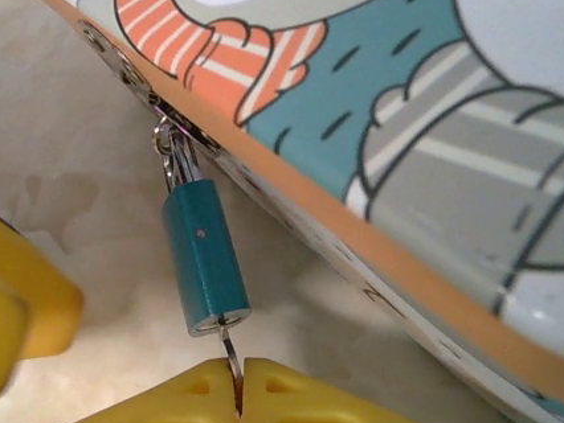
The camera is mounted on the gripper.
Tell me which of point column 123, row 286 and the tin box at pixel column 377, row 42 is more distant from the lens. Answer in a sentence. In terms of distance to the camera, between point column 123, row 286 and the tin box at pixel column 377, row 42 the larger belongs to point column 123, row 286.
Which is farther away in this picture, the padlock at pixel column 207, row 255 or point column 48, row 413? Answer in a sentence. Of the padlock at pixel column 207, row 255 and point column 48, row 413, the camera is farther from point column 48, row 413.
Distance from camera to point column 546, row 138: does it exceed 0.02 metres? yes
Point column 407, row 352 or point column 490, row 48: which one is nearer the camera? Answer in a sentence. Between point column 407, row 352 and point column 490, row 48, the one more in the foreground is point column 490, row 48.
